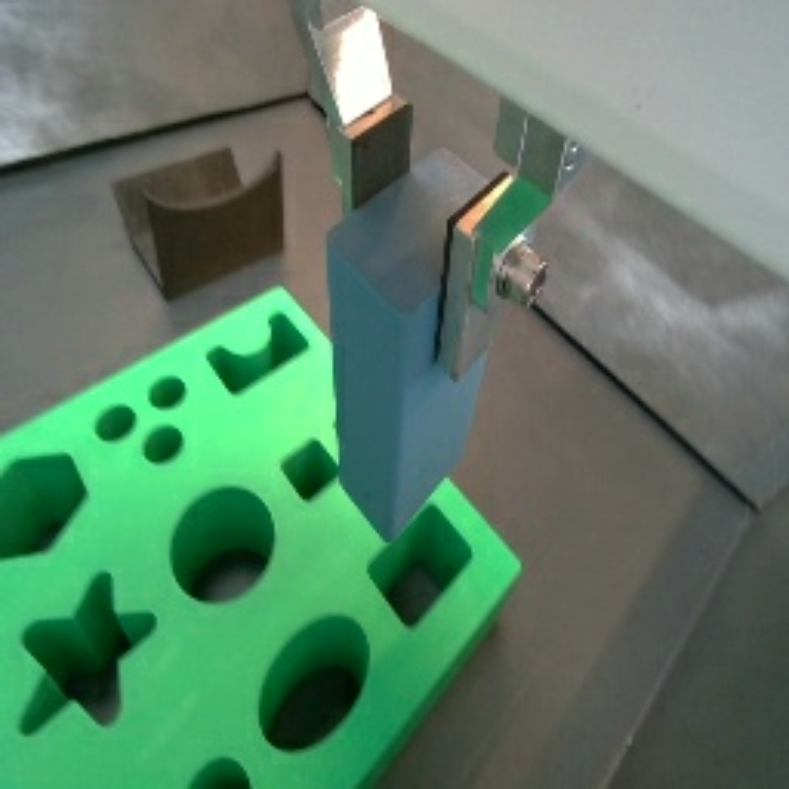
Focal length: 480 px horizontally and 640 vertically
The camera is 27.8 centimetres above the table.
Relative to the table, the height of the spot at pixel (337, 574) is 4.9 centimetres.
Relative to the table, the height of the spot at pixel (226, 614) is 4.9 centimetres.
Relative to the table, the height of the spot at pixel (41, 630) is 4.4 centimetres.
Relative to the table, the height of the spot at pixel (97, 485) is 5.0 centimetres.
